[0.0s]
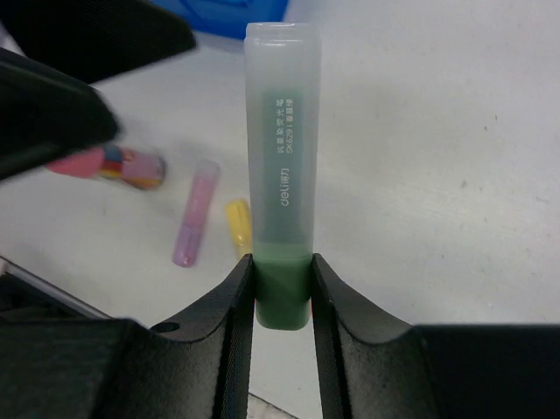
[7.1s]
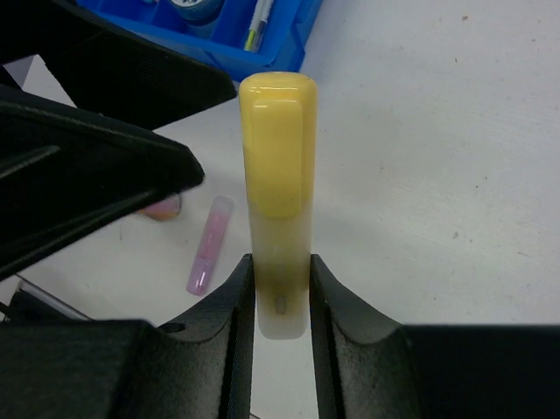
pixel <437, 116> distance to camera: 36 centimetres
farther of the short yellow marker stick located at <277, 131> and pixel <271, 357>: pixel <271, 357>
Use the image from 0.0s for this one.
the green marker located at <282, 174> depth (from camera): 11 centimetres
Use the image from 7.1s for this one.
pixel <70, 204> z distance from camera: 9 centimetres
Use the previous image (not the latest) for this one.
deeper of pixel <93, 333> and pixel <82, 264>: pixel <82, 264>
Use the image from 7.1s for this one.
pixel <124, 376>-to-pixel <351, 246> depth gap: 34 centimetres
